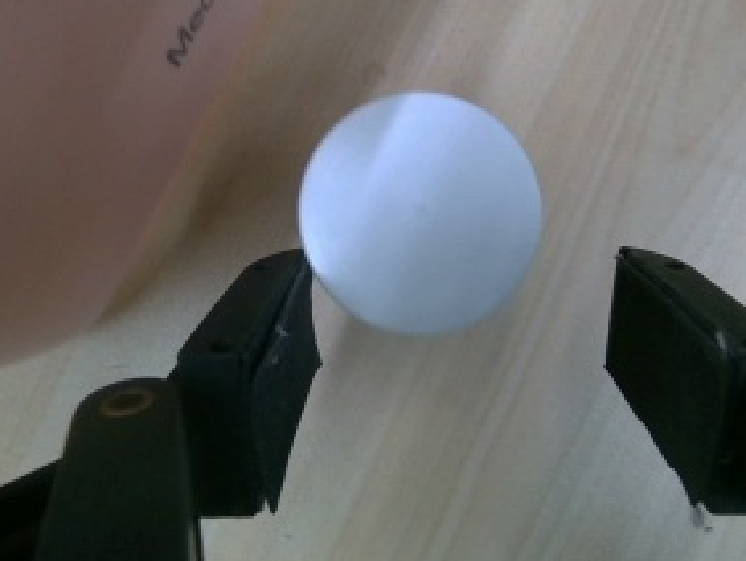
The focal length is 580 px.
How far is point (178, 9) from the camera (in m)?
0.108
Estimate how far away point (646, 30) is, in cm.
15.4
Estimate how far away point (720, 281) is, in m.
0.155
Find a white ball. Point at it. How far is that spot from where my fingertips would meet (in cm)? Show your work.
Where the fingertips would meet: pixel (456, 292), depth ≈ 11.4 cm
White ball: pixel (421, 210), depth ≈ 8.3 cm
Ahead = object depth - fingertip depth = 8.3 - 11.4 = -3.1 cm
Right of the fingertips ≈ -0.8 cm
Down from the fingertips ≈ -1.4 cm
Distance = √(ahead² + right² + down²) = √((-3.1)² + (-0.8)² + (-1.4)²) = 3.5 cm
